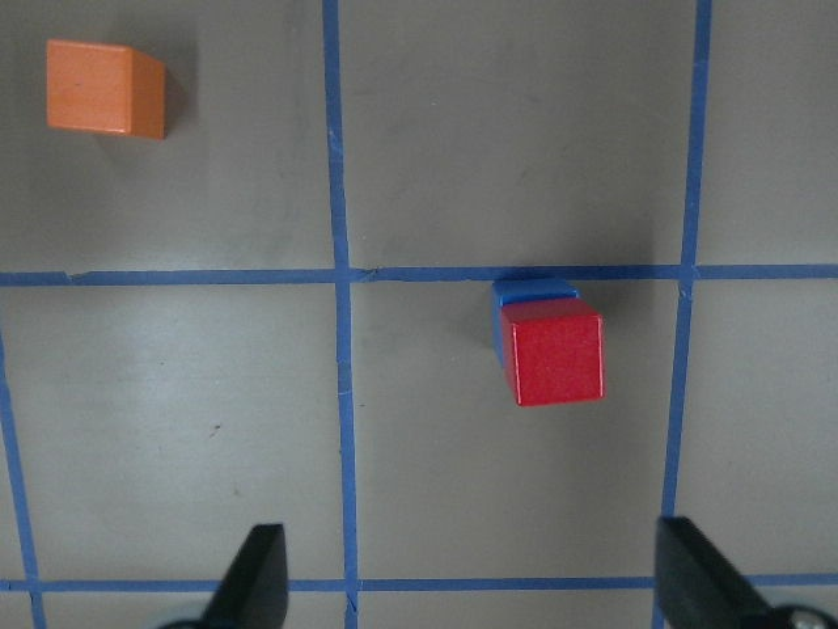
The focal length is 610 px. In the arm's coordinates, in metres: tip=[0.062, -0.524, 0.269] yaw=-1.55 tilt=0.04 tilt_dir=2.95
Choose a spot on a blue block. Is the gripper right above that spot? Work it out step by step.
Blue block: pixel (530, 290)
Spot straight below the gripper: (443, 346)
Error right in the image ≈ 0.055 m
Error up in the image ≈ 0.043 m
Image right, in the arm's axes = (cos(yaw), sin(yaw)) = (cos(-1.55), sin(-1.55)) = (0.021, -1.000)
Image up, in the arm's axes = (-sin(yaw), cos(yaw)) = (1.000, 0.021)
Move = error right * image right + error up * image up = 0.055 * (0.021, -1.000) + 0.043 * (1.000, 0.021) = (0.044, -0.054) m
Target = tip + move = (0.062, -0.524) + (0.044, -0.054) = (0.106, -0.578) m
Length of the move = sqrt(0.044^2 + (-0.054)^2) = 0.070 m
Lined up (within 0.02 m)? 0.070 >= 0.02, so no
